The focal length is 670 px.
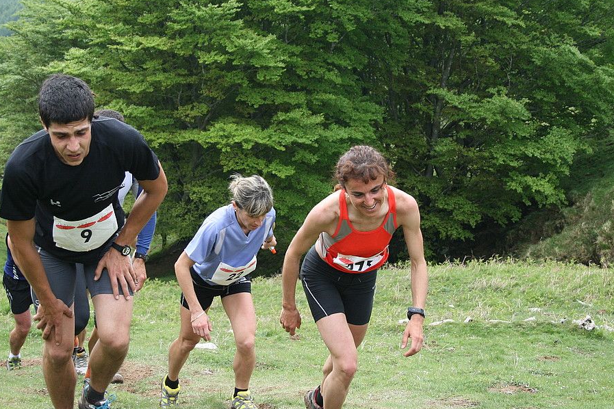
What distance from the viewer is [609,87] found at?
27.0 meters

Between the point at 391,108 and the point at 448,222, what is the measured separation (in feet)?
20.3

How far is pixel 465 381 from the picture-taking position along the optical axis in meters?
9.00

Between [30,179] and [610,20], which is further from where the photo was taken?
[610,20]

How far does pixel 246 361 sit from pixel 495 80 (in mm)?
24989

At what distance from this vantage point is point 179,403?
7230 millimetres

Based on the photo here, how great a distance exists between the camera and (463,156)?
27929 millimetres

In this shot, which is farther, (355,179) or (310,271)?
(310,271)

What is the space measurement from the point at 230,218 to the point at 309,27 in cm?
2188

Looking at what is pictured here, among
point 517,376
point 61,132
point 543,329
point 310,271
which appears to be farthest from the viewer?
point 543,329

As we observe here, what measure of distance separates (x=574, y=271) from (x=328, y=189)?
11.6 meters

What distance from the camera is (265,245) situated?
23.3 feet

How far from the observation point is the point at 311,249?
20.8 ft

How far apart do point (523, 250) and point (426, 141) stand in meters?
6.19

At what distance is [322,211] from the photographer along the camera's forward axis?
5.29 metres

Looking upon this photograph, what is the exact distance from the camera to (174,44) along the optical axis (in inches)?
990

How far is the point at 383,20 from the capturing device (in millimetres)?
27500

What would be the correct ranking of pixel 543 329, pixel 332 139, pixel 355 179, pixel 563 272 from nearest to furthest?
pixel 355 179 → pixel 543 329 → pixel 563 272 → pixel 332 139

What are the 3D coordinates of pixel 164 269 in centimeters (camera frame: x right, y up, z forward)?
(-634, -288, 2997)

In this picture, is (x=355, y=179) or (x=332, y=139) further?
(x=332, y=139)

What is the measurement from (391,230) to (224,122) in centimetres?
2169

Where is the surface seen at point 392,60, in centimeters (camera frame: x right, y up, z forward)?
(365, 615, 2873)

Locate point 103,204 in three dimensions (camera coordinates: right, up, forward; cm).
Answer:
(-144, 0, 474)
